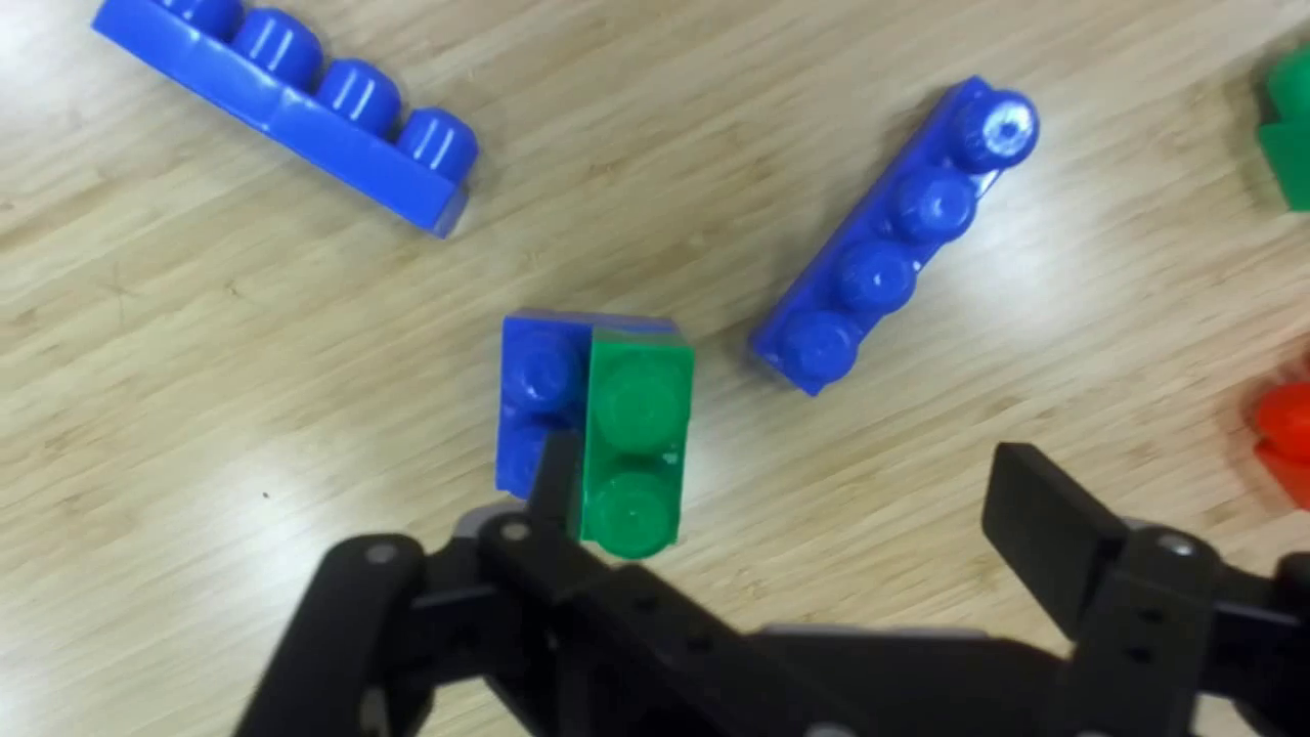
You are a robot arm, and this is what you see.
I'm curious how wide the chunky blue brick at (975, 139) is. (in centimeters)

3.3 centimeters or so.

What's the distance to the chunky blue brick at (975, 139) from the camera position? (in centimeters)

It's about 25.3 centimeters away.

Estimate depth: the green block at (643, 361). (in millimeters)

Around 206 millimeters.

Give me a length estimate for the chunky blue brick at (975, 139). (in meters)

That's around 0.121 meters.

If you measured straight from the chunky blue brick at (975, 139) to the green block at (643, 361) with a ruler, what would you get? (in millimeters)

About 143 millimeters apart.

